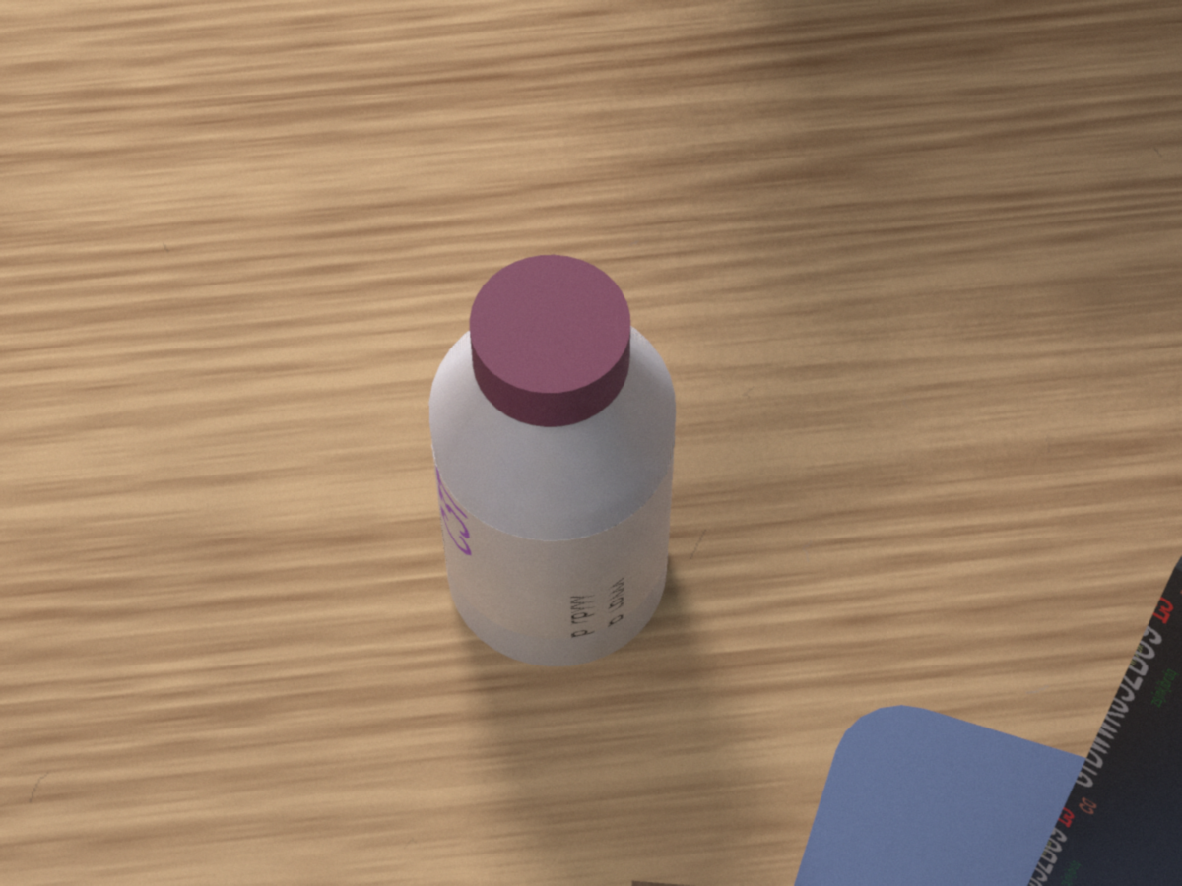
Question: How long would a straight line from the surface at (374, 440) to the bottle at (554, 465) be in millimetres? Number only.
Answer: 105

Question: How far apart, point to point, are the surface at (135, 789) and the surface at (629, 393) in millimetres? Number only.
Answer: 143

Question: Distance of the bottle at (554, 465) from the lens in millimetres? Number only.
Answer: 484

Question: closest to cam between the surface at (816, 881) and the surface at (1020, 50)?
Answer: surface at (816, 881)

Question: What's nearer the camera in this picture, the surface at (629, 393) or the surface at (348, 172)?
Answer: surface at (629, 393)

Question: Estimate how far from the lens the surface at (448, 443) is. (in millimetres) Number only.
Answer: 494

